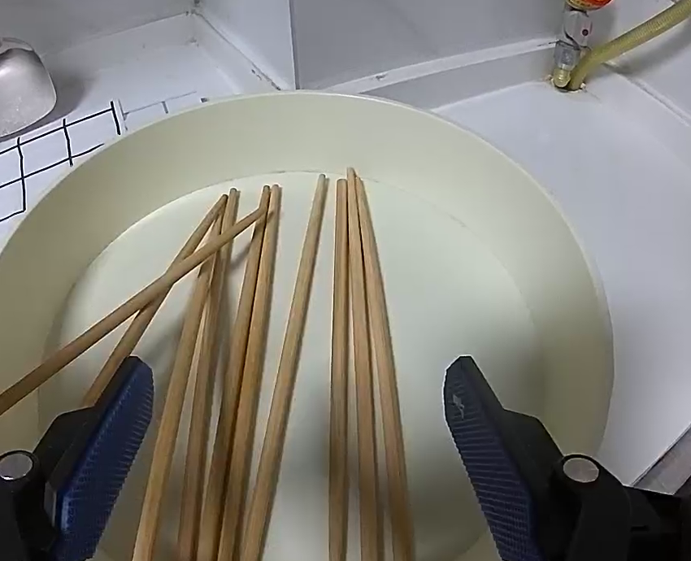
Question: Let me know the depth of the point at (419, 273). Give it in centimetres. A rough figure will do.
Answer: 27

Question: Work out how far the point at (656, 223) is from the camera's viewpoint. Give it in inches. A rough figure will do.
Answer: 13

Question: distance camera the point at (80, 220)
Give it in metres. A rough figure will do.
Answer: 0.26

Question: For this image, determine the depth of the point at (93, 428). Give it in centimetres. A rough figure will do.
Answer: 8

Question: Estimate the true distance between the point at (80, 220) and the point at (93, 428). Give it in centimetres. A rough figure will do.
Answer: 21

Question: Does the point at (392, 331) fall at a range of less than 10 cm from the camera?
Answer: no

